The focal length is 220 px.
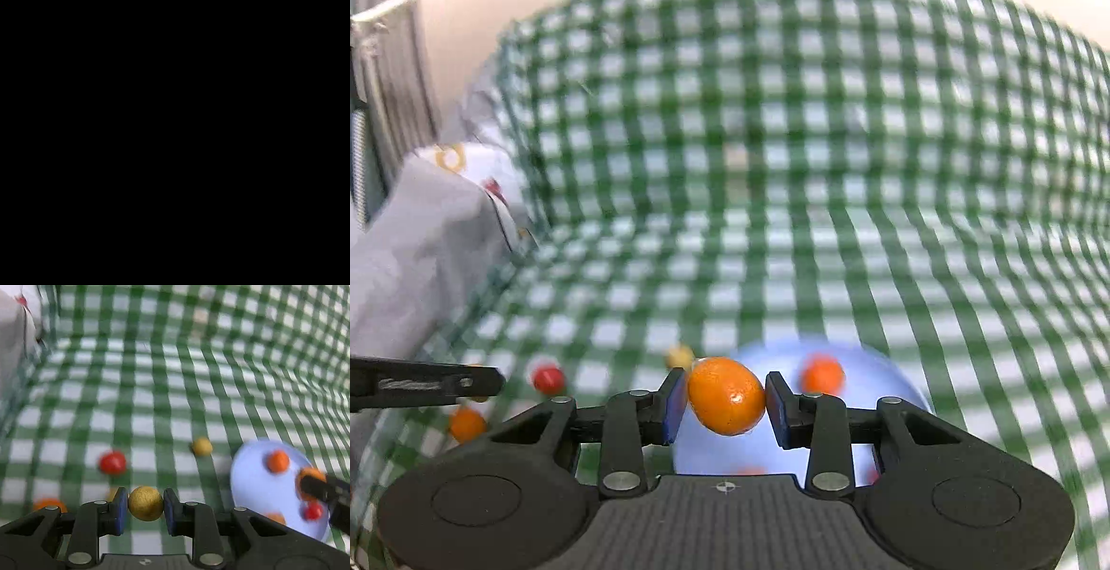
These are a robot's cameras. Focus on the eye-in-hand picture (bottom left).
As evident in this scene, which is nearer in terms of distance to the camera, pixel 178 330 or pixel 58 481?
pixel 58 481

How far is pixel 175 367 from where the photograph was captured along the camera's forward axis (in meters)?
0.45

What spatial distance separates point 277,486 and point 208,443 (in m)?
0.13

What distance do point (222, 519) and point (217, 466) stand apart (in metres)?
0.24

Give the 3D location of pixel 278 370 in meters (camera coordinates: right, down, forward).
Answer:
(0.292, -0.159, 0.566)

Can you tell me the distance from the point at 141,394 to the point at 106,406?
6.8 centimetres

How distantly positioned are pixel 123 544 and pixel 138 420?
0.598 ft

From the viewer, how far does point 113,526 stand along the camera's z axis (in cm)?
9.4

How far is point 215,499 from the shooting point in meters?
0.28

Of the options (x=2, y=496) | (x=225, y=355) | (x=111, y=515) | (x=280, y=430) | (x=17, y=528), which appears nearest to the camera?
(x=17, y=528)

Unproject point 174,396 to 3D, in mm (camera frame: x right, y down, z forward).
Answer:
(0, -54, 391)

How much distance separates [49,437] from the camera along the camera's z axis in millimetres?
268

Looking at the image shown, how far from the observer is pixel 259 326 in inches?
19.87

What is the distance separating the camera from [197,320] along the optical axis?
0.48 m

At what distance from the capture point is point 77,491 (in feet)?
0.78

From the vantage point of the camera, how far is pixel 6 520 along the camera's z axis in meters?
0.18

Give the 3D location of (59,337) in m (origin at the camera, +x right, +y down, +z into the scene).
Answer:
(-0.234, -0.192, 0.392)

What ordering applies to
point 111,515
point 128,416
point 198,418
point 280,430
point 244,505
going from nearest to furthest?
1. point 111,515
2. point 244,505
3. point 128,416
4. point 198,418
5. point 280,430

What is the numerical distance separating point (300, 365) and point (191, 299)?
1.286ft

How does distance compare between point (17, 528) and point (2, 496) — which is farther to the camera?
point (2, 496)

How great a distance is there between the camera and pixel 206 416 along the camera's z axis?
0.38 metres

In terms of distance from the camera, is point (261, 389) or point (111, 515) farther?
point (261, 389)

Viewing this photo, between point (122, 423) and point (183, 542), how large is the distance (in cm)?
18.7
